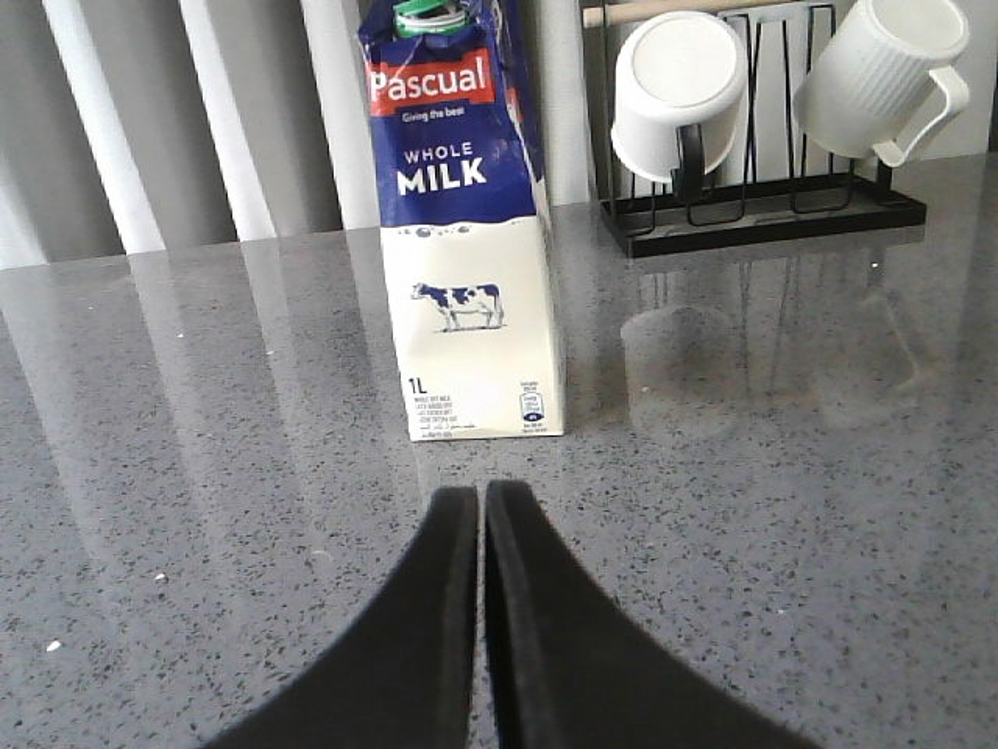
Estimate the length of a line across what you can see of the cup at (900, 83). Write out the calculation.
Actual size ~ 9.7 cm
Endpoints: (833, 38), (951, 117)
Apparent size = sqrt((951 - 833)**2 + (117 - 38)**2) = 142 px
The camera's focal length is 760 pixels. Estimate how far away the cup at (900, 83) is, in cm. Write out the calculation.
Distance = focal length * actual size / apparent size = 760 * 9.7 / 142 = 51.9 cm
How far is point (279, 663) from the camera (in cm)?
25.3
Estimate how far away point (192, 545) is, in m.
0.317
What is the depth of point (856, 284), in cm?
49.5
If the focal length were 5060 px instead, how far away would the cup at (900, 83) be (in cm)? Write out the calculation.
Distance = focal length * actual size / apparent size = 5060 * 9.7 / 142 = 345.6 cm
